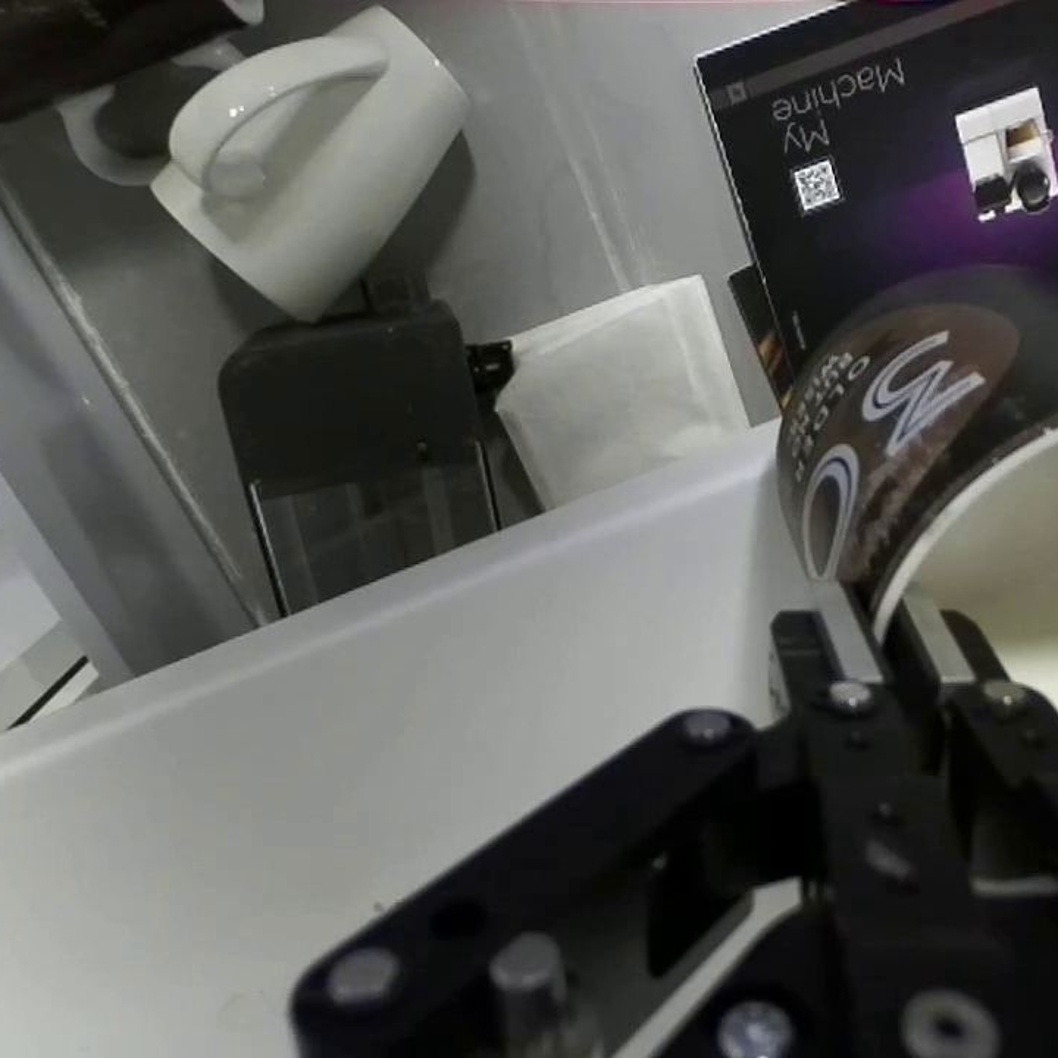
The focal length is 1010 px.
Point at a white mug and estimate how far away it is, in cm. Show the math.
Position in the image: (316, 130)
Edge pixels: (230, 70), (400, 219)
Size in the image = √((400 − 230)² + (219 − 70)²) = 226 px
Actual size ≈ 7.7 cm
Distance = focal length × actual size ÷ size in the image = 1010 × 7.7 ÷ 226 = 34.4 cm
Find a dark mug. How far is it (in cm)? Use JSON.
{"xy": [957, 416], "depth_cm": 15.9}
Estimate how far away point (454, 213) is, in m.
0.41
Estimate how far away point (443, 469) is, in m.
0.38
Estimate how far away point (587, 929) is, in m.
0.10
